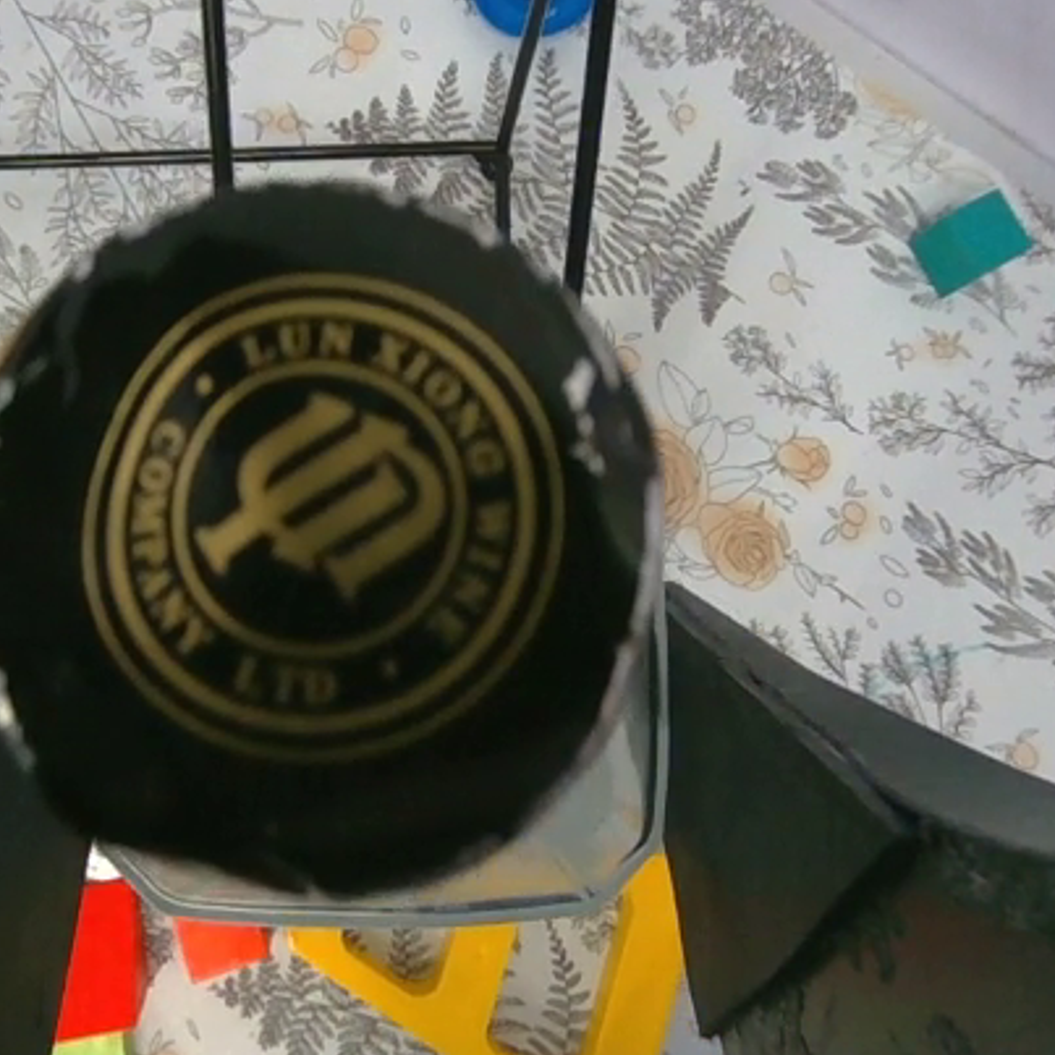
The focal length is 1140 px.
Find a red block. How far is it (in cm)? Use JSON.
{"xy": [236, 951], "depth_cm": 35.1}
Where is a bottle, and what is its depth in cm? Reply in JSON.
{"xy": [304, 509], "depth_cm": 7.7}
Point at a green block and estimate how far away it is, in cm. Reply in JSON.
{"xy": [969, 244], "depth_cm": 40.1}
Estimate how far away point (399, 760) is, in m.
0.075
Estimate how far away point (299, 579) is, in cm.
7.6
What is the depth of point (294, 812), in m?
0.076
